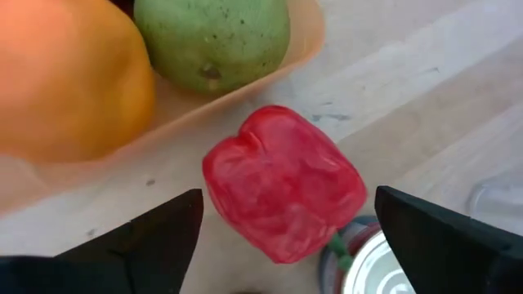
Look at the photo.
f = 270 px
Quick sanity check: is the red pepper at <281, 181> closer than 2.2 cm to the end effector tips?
yes
